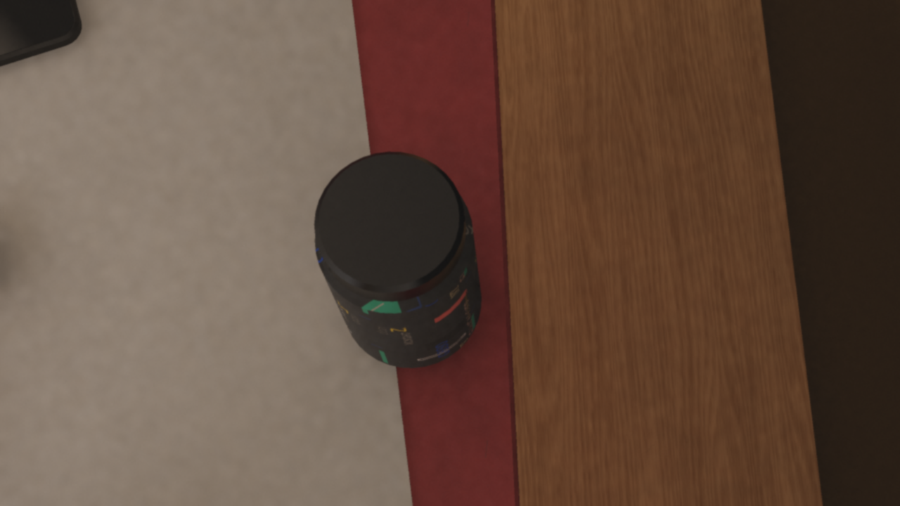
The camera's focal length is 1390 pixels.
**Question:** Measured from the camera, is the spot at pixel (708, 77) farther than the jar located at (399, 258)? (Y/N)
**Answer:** Y

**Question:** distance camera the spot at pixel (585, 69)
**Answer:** 143 cm or so.

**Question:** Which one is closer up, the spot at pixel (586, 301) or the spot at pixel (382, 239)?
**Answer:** Going with the spot at pixel (382, 239).

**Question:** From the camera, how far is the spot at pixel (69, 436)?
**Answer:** The camera is 62 cm from the spot at pixel (69, 436).

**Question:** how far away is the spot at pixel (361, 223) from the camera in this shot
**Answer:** 53 cm or so.

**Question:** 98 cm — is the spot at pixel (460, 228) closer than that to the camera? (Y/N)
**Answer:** Y

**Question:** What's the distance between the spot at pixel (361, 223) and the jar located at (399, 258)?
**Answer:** It comes to 2 cm.

